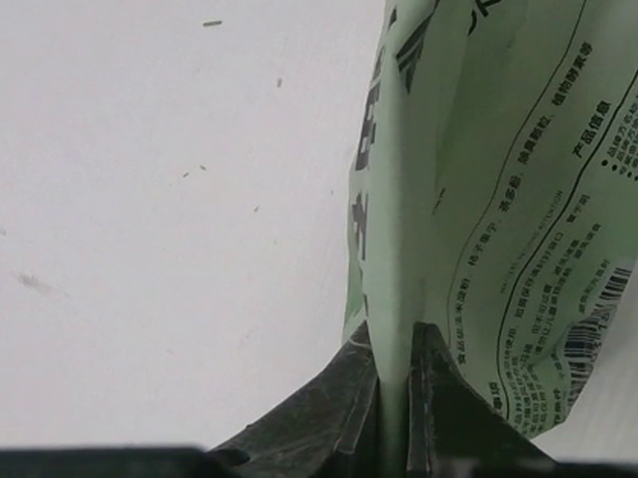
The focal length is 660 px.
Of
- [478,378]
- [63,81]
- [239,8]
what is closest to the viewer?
[478,378]

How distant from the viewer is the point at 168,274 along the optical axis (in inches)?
15.20

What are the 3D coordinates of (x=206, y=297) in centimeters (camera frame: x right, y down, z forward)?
(-5.9, 3.2, 37.5)

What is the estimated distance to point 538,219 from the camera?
0.189 m

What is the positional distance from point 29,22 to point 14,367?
0.213 m

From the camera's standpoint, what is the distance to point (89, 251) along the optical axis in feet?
1.359

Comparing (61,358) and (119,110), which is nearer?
(119,110)

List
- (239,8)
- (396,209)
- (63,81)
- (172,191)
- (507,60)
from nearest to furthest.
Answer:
(396,209) → (507,60) → (239,8) → (172,191) → (63,81)

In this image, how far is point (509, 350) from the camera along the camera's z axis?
203 mm

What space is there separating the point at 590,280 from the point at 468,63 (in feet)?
0.310

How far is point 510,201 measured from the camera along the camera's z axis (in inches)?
7.18

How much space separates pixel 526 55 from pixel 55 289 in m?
0.345

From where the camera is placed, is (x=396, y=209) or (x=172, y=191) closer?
(x=396, y=209)

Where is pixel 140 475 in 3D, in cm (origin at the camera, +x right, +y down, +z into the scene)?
(-0.9, 1.2, 3.5)

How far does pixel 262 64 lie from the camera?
346mm

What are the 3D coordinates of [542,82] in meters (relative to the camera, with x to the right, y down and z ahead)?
(0.061, -0.042, 0.173)

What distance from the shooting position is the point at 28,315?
443 mm

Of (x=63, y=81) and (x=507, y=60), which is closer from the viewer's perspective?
(x=507, y=60)

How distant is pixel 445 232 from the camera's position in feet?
0.563

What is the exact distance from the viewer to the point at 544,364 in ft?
0.698

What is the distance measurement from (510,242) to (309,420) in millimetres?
117

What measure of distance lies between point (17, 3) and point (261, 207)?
0.205m

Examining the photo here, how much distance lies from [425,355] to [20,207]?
382 millimetres
